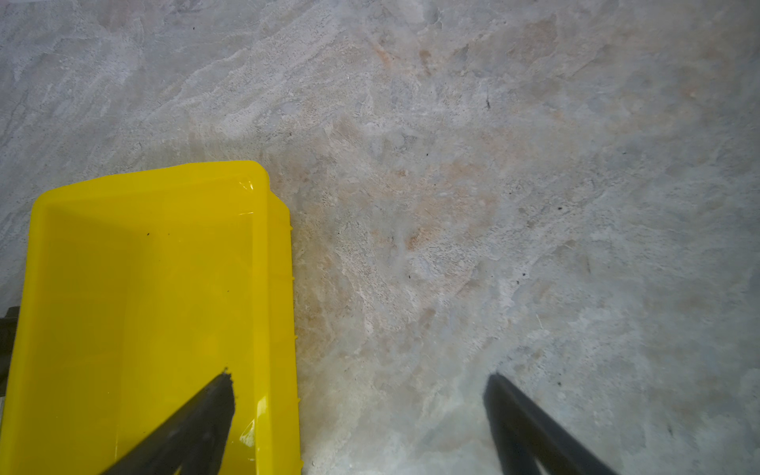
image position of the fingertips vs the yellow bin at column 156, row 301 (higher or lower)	lower
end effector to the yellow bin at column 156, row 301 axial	14 cm
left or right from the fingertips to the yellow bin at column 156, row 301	left
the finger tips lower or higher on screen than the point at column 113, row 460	higher
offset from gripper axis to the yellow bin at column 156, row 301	19 cm to the left, 7 cm down
